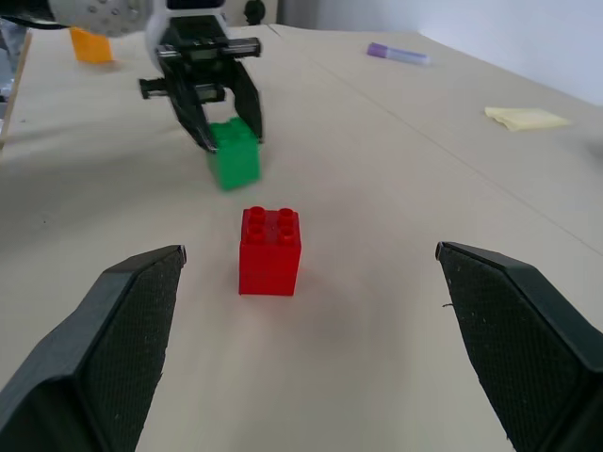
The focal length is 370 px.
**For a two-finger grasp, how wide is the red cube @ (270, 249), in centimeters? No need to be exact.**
3 cm

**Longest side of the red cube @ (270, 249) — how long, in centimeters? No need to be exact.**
5 cm

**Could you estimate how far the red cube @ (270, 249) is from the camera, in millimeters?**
188 mm

